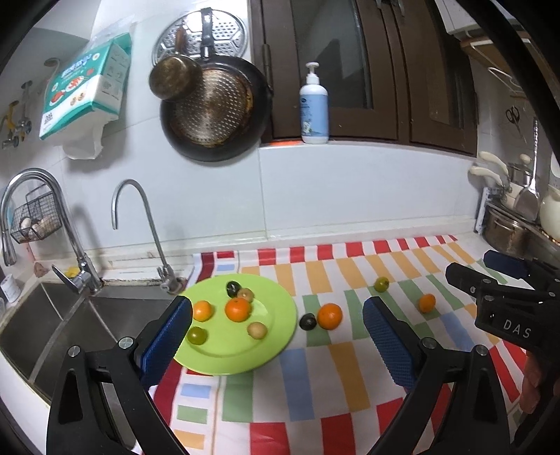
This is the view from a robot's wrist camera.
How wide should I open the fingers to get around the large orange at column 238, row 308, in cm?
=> 4.0 cm.
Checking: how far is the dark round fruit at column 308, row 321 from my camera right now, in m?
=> 0.298 m.
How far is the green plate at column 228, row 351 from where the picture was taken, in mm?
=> 271 mm.
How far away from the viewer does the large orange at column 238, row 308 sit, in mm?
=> 315 mm.
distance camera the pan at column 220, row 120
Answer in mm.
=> 342 mm.
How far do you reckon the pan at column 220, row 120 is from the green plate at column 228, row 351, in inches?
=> 15.1 in.
